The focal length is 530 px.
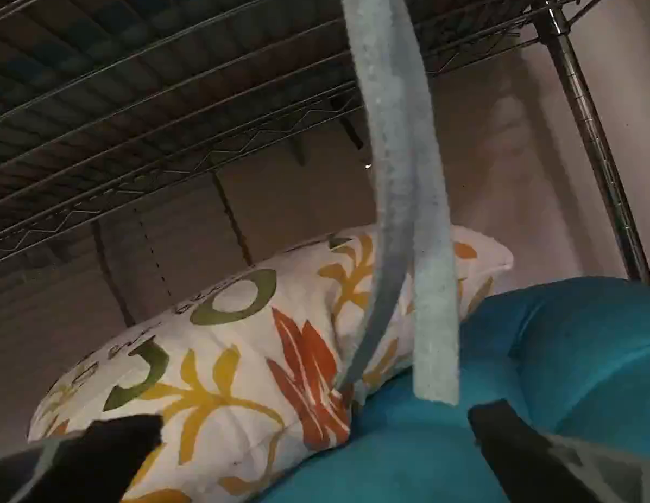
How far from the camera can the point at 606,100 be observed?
26.65 inches

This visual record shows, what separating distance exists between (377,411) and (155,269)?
0.517 meters

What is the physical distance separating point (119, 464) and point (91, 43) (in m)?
0.248

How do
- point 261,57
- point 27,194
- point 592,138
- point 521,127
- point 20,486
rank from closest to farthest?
1. point 20,486
2. point 261,57
3. point 27,194
4. point 592,138
5. point 521,127

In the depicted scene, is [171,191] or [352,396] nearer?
[352,396]

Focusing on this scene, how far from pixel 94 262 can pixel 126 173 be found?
25.0 centimetres

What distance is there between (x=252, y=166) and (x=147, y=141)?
0.768 feet

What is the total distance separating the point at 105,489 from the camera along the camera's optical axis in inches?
3.78

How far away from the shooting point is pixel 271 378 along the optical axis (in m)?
0.246

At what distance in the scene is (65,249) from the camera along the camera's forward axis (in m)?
0.740

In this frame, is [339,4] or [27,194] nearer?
[339,4]

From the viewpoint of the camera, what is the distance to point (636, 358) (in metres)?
0.275

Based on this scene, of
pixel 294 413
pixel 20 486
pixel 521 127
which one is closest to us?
pixel 20 486

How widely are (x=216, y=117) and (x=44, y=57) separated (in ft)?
0.762

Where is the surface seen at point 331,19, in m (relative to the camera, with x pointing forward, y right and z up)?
(0.371, 0.005, 0.164)

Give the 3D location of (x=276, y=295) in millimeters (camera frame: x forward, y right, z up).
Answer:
(278, -26, -22)

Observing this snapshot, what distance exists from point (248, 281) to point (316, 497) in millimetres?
124

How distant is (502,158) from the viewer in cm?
68.7

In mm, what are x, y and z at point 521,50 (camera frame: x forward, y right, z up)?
(677, 255, 262)

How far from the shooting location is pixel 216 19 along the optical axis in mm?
299

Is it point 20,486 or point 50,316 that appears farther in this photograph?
point 50,316

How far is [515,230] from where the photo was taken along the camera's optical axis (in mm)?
692

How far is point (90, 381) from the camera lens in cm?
26.5
